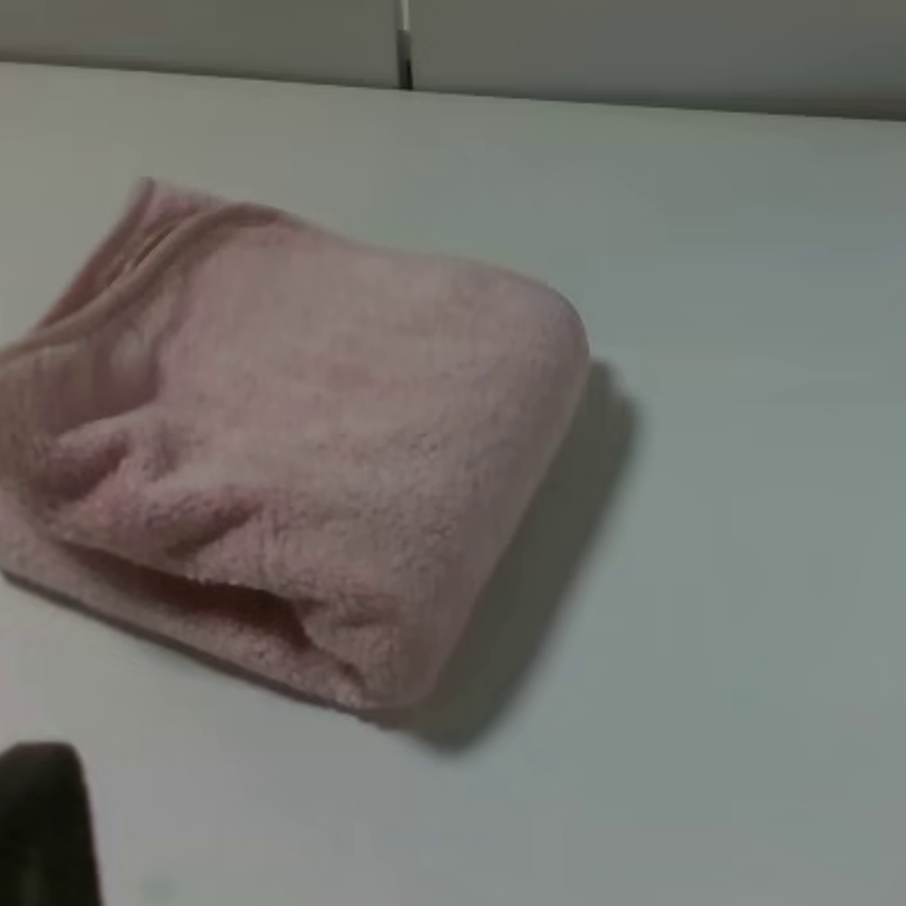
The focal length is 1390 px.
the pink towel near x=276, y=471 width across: 16.0 centimeters
